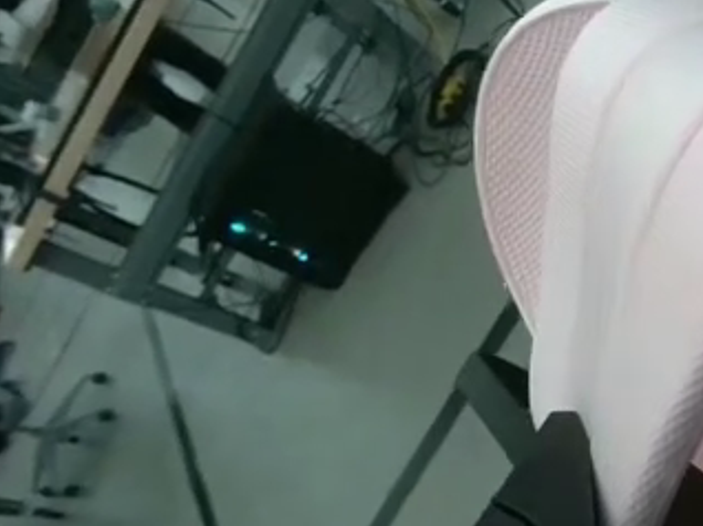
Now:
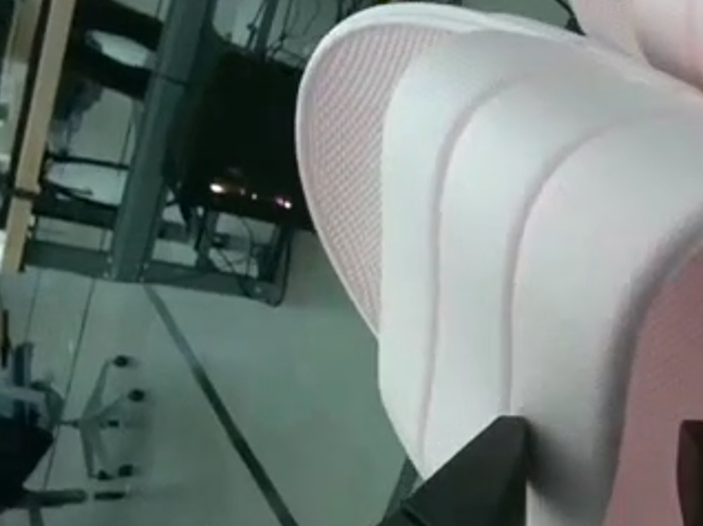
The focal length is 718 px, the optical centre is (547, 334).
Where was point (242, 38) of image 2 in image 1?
[298, 95]
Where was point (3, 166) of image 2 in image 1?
[38, 168]
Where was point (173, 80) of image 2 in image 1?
[224, 120]
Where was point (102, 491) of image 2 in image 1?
[43, 508]
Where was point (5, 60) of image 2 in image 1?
[69, 71]
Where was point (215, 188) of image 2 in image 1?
[237, 228]
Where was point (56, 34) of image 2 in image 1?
[125, 56]
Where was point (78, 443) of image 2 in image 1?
[32, 452]
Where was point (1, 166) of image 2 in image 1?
[36, 167]
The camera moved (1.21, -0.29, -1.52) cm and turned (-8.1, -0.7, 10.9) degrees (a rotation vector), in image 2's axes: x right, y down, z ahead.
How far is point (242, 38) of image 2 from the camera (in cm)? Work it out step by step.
Match in image 1: (298, 95)
Lens distortion: small
With the camera's turn undone = (298, 95) rotated by (8.1, 0.7, -10.9) degrees = (242, 33)
Shift in y = 33 - 38 = -5 px, too small to triangulate
Depth by eye ≈ 207.3 cm
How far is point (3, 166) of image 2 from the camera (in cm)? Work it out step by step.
Match in image 1: (38, 168)
Lens distortion: too large to triangulate
Depth by eye ≈ 196.8 cm
